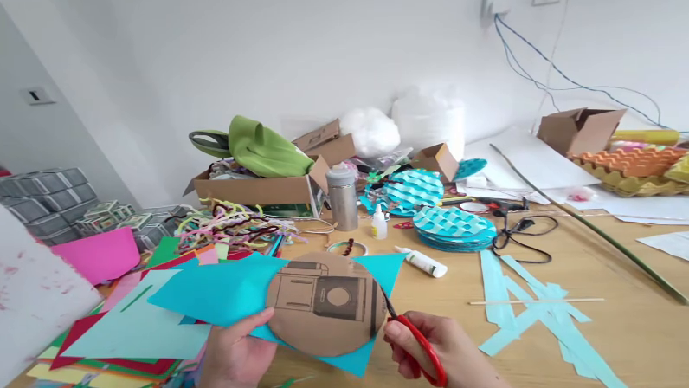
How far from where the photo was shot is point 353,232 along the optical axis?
2.232 ft

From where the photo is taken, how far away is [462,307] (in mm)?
435

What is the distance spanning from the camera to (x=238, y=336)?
0.274 m

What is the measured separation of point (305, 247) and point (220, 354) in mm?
363

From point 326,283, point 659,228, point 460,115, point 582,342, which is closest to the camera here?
point 326,283

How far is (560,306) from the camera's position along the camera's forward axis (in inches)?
17.03

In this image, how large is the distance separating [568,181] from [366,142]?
2.027 feet

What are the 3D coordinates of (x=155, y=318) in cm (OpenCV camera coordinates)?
(-32.7, 28.4, 43.9)

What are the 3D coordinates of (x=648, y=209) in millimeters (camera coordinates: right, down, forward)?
(743, 51, 717)

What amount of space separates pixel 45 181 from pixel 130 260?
1.396 feet

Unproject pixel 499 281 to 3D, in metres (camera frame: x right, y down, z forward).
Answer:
(0.271, 0.203, 0.490)

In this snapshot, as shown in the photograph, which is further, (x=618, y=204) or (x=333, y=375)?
(x=618, y=204)

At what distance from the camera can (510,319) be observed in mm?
411

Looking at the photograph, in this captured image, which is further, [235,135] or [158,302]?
[235,135]

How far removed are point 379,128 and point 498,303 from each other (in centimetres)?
79.8

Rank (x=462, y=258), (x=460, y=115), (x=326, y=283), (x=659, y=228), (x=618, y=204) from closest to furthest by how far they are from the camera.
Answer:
(x=326, y=283) < (x=462, y=258) < (x=659, y=228) < (x=618, y=204) < (x=460, y=115)

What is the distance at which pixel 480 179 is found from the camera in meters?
0.894

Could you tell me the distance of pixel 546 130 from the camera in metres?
1.034

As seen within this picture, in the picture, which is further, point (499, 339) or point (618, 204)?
point (618, 204)

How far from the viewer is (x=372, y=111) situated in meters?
1.059

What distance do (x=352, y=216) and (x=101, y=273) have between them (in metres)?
0.576

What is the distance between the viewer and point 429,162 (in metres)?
0.872

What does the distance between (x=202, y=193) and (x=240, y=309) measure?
516 mm
